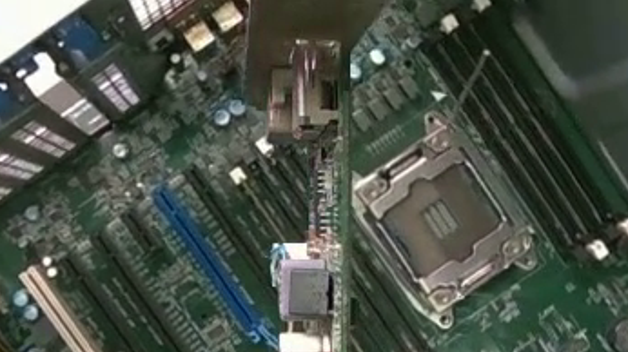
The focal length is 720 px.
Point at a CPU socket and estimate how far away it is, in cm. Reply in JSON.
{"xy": [443, 222], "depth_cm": 38.9}
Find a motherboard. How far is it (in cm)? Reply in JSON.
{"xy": [505, 329], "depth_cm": 39.3}
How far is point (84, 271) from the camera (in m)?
0.38
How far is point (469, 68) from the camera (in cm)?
38.5
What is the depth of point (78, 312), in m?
0.39
